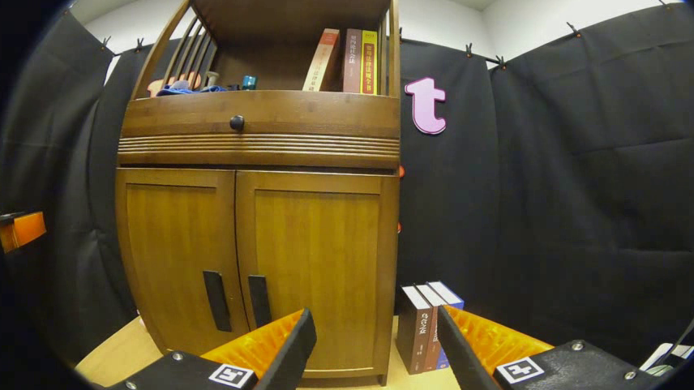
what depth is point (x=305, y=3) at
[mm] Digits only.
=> 581
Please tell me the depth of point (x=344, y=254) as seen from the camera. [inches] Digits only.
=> 17.9
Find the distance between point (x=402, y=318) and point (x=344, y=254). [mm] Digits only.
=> 377
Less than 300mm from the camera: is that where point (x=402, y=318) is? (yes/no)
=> No
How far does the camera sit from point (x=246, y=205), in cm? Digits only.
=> 43.2
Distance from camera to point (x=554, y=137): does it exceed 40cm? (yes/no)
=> Yes
